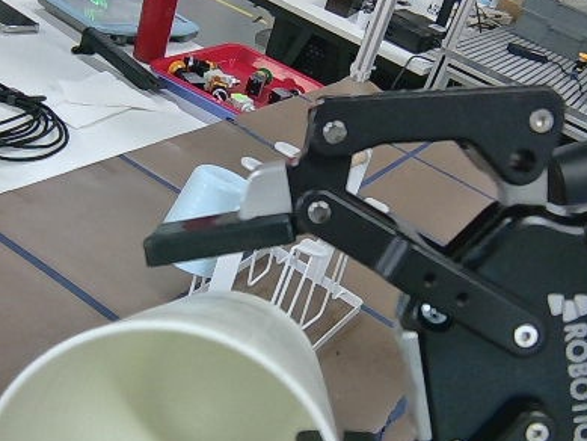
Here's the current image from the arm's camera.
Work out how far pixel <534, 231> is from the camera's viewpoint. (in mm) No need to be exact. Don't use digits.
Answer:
one hundred sixty-eight millimetres
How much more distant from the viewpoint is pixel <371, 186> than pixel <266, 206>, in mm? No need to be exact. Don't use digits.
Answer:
nine hundred one millimetres
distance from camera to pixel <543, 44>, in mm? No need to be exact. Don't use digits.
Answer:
two thousand three hundred twenty-nine millimetres
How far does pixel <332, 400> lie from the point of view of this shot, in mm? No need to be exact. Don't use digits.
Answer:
six hundred fifty-eight millimetres
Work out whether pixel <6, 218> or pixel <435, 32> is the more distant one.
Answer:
pixel <435, 32>
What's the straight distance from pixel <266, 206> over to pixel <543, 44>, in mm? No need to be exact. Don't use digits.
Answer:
two thousand three hundred eighty-six millimetres
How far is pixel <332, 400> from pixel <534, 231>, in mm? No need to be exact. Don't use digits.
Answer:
five hundred eighteen millimetres
